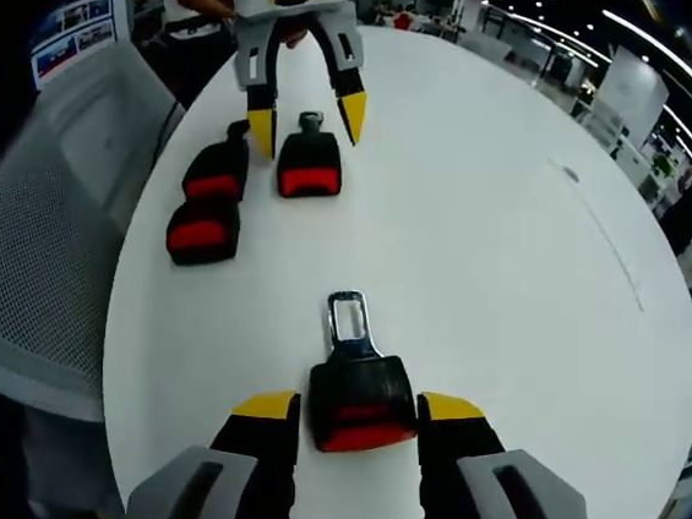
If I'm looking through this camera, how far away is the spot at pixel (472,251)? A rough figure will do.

around 8 inches

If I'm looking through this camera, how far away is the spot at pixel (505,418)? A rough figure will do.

around 5 inches

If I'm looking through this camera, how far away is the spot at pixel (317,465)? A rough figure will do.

around 4 inches

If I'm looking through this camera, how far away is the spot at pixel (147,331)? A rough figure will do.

around 6 inches

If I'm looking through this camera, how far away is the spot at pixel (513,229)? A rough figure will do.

around 9 inches

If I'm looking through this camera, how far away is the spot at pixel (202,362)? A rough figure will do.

around 5 inches

